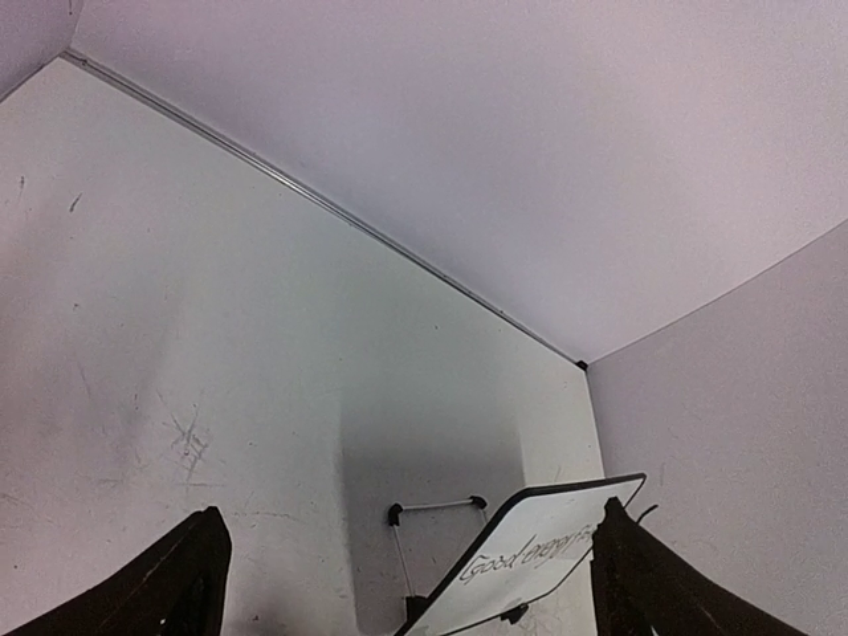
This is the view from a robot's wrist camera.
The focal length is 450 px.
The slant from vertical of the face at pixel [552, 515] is 34°.
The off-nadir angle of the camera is 54°.
